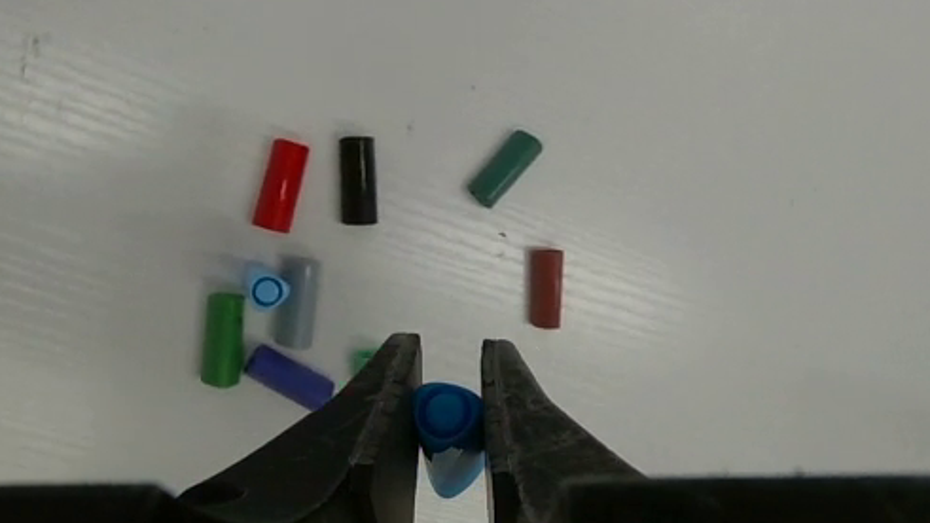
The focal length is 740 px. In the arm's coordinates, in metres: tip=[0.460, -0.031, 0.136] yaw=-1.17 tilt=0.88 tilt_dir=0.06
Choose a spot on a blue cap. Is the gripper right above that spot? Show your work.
Blue cap: pixel (447, 415)
Going straight down, the gripper lands at: (335, 292)
Error right in the image ≈ -0.010 m (measured parallel to the ground, though from here the point appears right of the landing spot)
Error up in the image ≈ -0.006 m
Image right, in the arm's axes = (cos(yaw), sin(yaw)) = (cos(-1.17), sin(-1.17)) = (0.390, -0.921)
Image up, in the arm's axes = (-sin(yaw), cos(yaw)) = (0.921, 0.390)
Move = error right × image right + error up × image up = -0.010 × (0.390, -0.921) + (-0.006) × (0.921, 0.390) = (-0.009, 0.007) m
Target = tip + move = (0.460, -0.031) + (-0.009, 0.007) = (0.451, -0.024) m
Length of the move = √((-0.009)² + 0.007²) = 0.011 m
Lined up (within 0.02 m)? 0.011 < 0.02, so yes
